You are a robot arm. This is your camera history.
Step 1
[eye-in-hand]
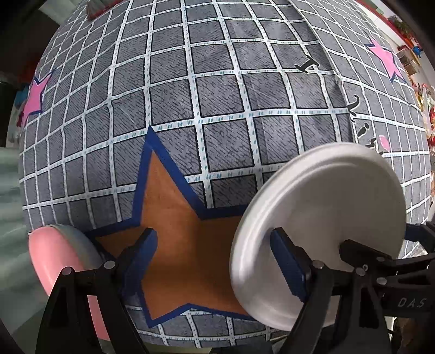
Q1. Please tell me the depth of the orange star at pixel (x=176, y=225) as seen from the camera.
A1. 0.138 m

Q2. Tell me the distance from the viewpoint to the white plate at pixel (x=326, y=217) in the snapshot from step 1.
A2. 0.124 m

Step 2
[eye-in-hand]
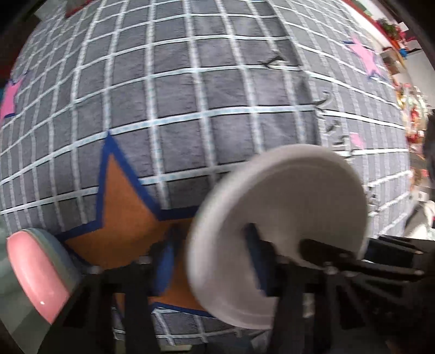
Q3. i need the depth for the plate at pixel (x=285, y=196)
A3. 0.119 m

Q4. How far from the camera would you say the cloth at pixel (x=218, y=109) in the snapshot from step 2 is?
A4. 0.125 m

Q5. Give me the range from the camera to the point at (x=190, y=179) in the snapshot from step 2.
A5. 0.127 m

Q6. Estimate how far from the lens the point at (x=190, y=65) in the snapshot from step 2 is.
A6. 0.119 m

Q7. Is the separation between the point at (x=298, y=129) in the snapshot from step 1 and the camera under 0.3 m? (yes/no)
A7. Yes

